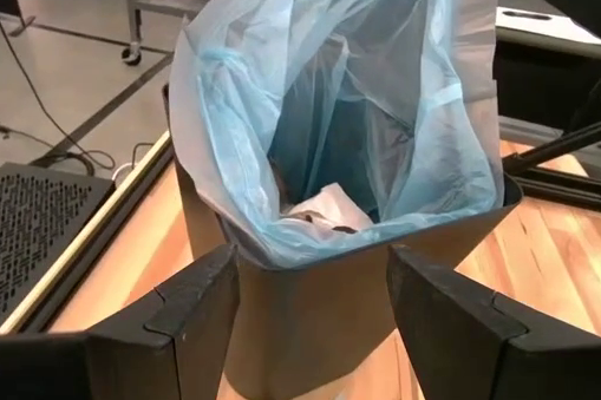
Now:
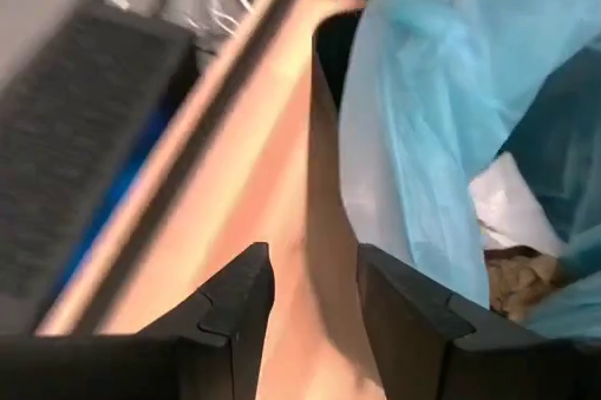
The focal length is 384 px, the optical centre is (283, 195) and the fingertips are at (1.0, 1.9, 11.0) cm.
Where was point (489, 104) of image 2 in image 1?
[262, 92]
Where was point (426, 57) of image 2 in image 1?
[218, 67]
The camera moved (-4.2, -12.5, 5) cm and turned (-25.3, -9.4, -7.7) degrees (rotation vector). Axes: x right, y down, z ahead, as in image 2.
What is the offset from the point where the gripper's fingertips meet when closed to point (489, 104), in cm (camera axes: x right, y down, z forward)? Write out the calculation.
Match in image 1: (262, 92)
Lens distortion: small
Without the rotation = (262, 92) rotated by (25.3, 9.4, 7.7) degrees = (361, -130)
Parallax in y = -130 − 104 = -234 px
Pixels from centre = -130 − 195 = -325 px
Depth = (focal length × move down − pixels from centre × move ahead) / parallax = (384 × (-12.5) − (-325) × 5) / (-234) = (-4800 − (-1625)) / (-234) = -3175 / (-234) = 13.6 cm
Right of the camera = (x − centre x) × depth / focal length = (489 − 283) × 13.6 / 384 = 7.3 cm
Down from the camera = (y − centre y) × depth / focal length = (104 − 195) × 13.6 / 384 = -3.2 cm
Offset = (right, down, depth) − fingertips = (7.3, -3.2, 13.6) − (1.0, 1.9, 11.0) = (6.3, -5.1, 2.6) cm
Between the fingers? no
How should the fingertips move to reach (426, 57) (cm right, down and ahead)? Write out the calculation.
Match in image 1: (218, 67)
Lens distortion: small
Without the rotation = (218, 67) rotated by (25.3, 9.4, 7.7) degrees = (309, -175)
Parallax in y = -175 − 57 = -232 px
Pixels from centre = -175 − 195 = -370 px
Depth = (focal length × move down − pixels from centre × move ahead) / parallax = (384 × (-12.5) − (-370) × 5) / (-232) = (-4800 − (-1850)) / (-232) = -2950 / (-232) = 12.7 cm
Right of the camera = (x − centre x) × depth / focal length = (426 − 283) × 12.7 / 384 = 4.7 cm
Down from the camera = (y − centre y) × depth / focal length = (57 − 195) × 12.7 / 384 = -4.6 cm
Offset = (right, down, depth) − fingertips = (4.7, -4.6, 12.7) − (1.0, 1.9, 11.0) = (3.7, -6.5, 1.7) cm
Between the fingers? no
